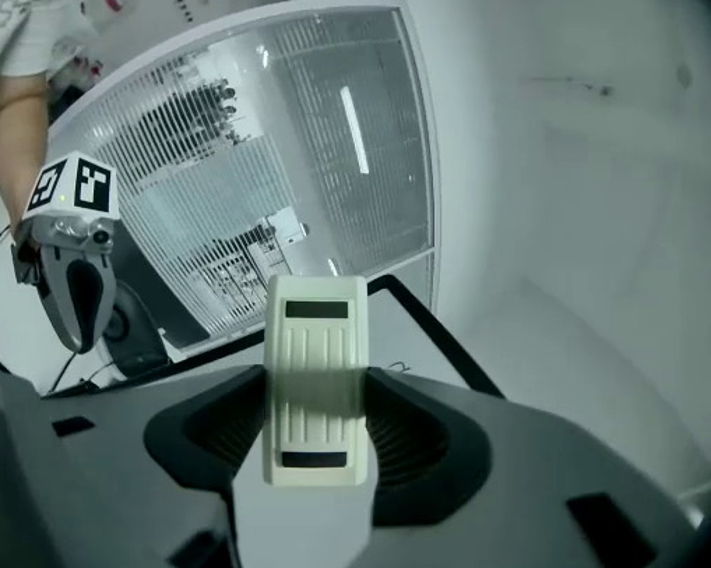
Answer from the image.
Operator: For this image, determine the depth of the spot at 261,225. (Unit: cm)
Robot: 82.2 cm
Operator: For this image, determine the depth of the spot at 189,127. (Unit: cm)
Robot: 49.3 cm
Operator: For this image, determine the depth of the spot at 226,205. (Unit: cm)
Robot: 71.3 cm
Operator: For this image, determine the depth of the spot at 379,74. (Unit: cm)
Robot: 65.5 cm
Operator: For this image, determine the depth of the spot at 247,222. (Unit: cm)
Robot: 78.8 cm
